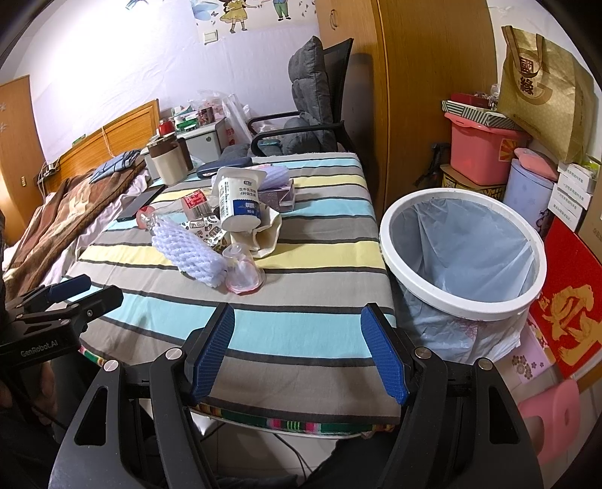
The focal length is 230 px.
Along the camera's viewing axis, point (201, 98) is 1.006 metres out.
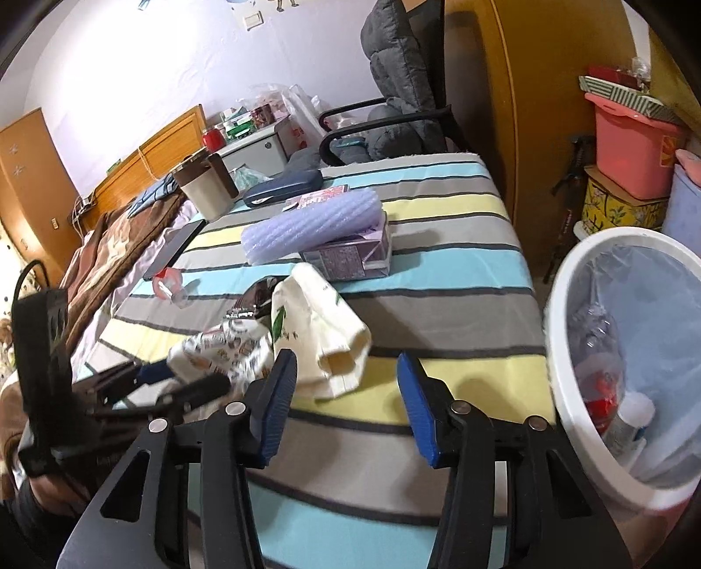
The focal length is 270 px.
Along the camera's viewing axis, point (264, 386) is 0.093 metres out.
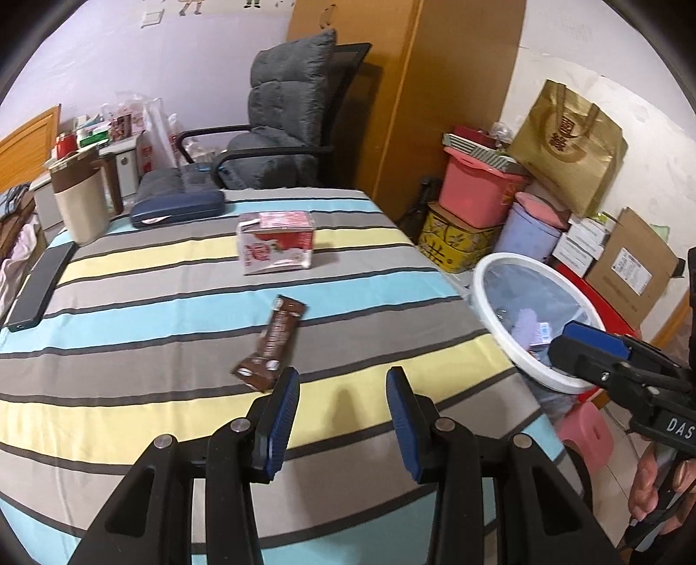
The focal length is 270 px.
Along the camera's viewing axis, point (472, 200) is 0.689 metres out.
